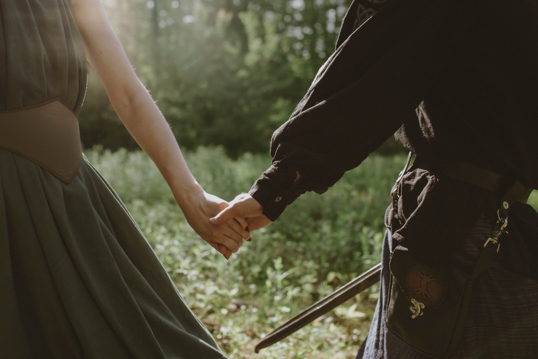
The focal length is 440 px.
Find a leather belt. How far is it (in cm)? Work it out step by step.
Position in the image: (482, 181)
Edges: (417, 157), (528, 198)
Size in pixels = √((528 − 417)² + (198 − 157)²) = 118 px
Real size ≈ 19.4 cm
Depth = focal length × real size ÷ size in pixels = 440 × 19.4 ÷ 118 = 72.3 cm
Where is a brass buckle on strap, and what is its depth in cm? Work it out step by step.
Position in the image: (498, 231)
Edges: (497, 252), (500, 210)
Size in pixels = √((500 − 497)² + (252 − 210)²) = 42 px
Real size ≈ 6.9 cm
Depth = focal length × real size ÷ size in pixels = 440 × 6.9 ÷ 42 = 72.3 cm
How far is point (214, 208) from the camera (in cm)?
95.7
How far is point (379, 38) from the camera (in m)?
0.75
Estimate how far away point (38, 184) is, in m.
0.71
